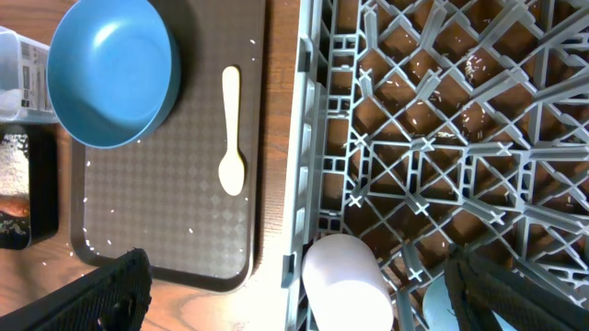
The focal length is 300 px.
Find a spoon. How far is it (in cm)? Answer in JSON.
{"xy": [232, 169], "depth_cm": 37.4}
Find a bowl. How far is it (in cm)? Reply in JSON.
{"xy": [113, 63], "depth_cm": 42.9}
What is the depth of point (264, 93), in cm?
36.8
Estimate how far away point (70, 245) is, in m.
0.449
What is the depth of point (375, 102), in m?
0.321
